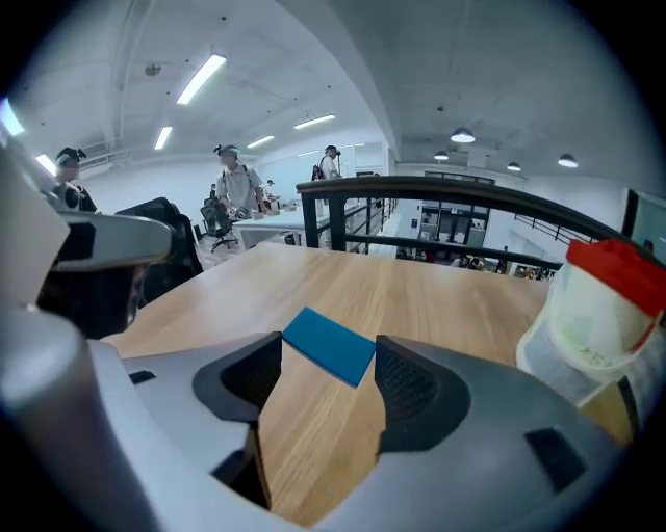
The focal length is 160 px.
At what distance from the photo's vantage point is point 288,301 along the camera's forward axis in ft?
1.138

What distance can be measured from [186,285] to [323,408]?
1.819ft

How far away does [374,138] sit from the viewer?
3.818 meters

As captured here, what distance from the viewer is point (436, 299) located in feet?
1.023

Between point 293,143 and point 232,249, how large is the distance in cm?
428.6

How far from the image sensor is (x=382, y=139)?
3748 millimetres

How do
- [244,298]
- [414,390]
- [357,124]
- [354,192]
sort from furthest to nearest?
[357,124] → [354,192] → [244,298] → [414,390]

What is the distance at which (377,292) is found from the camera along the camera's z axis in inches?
14.06

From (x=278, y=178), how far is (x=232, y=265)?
5.962 meters

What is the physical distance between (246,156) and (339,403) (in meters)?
7.237

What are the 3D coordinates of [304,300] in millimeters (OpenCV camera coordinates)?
(-55, 88, 348)

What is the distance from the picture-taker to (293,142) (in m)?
4.693

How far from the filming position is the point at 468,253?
474 millimetres

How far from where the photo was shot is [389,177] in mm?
496

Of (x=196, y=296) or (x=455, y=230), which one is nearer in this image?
(x=196, y=296)

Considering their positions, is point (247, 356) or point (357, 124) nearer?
point (247, 356)

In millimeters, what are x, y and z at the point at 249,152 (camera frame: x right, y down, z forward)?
(-3078, -4266, 5004)

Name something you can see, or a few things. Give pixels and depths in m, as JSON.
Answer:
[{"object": "block", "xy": [325, 340], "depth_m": 0.096}]
